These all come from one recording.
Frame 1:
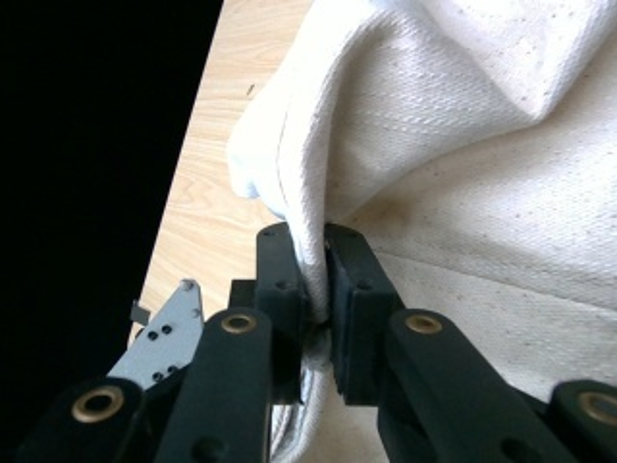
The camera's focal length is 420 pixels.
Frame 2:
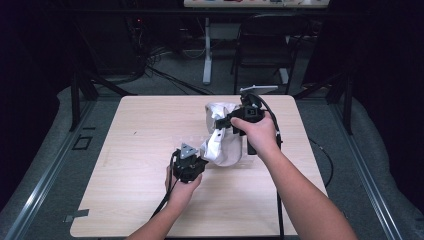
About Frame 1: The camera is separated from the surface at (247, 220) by 44.8 centimeters.
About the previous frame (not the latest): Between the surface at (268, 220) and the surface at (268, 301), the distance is 35.2 centimeters.
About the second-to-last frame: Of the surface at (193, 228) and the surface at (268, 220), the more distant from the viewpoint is the surface at (193, 228).
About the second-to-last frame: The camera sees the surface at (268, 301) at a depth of 7.9 centimeters.
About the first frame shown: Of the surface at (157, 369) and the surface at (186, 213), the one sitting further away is the surface at (186, 213).
